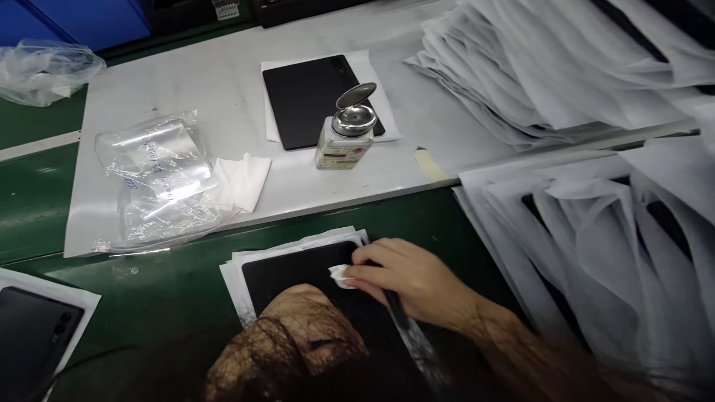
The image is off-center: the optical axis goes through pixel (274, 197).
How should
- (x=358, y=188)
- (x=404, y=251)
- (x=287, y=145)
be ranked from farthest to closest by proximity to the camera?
(x=287, y=145), (x=358, y=188), (x=404, y=251)

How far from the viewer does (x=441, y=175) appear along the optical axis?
240 millimetres

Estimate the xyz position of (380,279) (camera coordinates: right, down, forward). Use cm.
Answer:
(10.4, 10.7, 17.3)

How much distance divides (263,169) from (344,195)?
12.8cm

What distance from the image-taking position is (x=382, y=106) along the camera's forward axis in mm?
280

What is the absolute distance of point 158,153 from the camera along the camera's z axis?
22.8 centimetres

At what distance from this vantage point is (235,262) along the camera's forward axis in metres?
0.249

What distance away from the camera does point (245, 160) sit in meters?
0.277

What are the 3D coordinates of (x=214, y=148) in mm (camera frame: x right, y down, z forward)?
(-100, -108, 295)

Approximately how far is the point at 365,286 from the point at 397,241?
0.241 feet

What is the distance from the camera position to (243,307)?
0.234 meters

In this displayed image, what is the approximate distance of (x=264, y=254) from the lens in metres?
0.249

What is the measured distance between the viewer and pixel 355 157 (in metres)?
0.218

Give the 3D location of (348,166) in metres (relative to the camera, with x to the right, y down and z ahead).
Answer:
(0.102, -0.056, 0.245)

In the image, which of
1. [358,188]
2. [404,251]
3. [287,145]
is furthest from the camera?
[287,145]

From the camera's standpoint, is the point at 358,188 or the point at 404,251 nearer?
the point at 404,251

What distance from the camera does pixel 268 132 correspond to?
29.2cm

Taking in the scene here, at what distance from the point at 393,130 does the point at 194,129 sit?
32.3 centimetres

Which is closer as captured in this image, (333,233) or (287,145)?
(333,233)

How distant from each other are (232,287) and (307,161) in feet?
0.868

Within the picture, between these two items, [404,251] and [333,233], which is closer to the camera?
[404,251]

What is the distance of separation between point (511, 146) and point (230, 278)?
0.457 meters

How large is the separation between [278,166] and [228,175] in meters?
0.081
